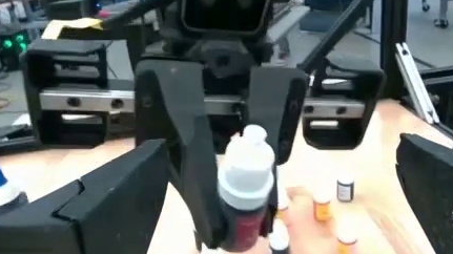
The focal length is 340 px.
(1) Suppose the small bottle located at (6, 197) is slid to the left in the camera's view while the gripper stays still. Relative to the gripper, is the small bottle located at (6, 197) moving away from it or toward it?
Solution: Away from it
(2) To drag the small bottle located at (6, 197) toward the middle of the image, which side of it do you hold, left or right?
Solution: Right
